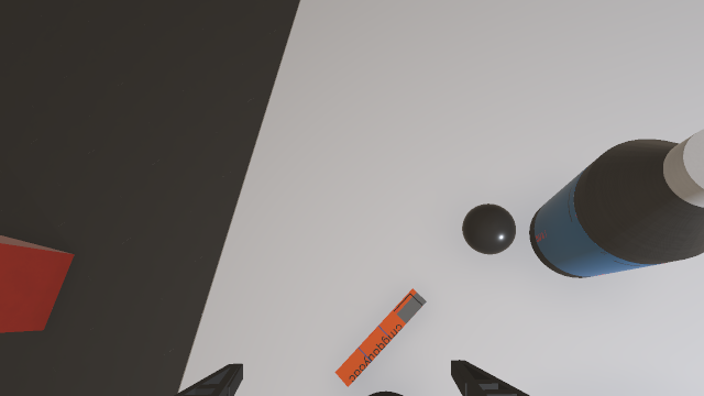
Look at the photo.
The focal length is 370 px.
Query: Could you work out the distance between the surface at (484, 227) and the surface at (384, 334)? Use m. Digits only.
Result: 0.111
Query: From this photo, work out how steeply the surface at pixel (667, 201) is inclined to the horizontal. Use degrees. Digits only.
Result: 59
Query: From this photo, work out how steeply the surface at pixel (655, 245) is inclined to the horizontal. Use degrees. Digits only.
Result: 59
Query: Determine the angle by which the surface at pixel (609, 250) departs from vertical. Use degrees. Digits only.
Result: 0
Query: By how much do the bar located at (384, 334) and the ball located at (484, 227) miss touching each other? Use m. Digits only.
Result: 0.054
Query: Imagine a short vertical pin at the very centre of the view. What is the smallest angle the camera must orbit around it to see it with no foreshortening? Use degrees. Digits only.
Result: 70
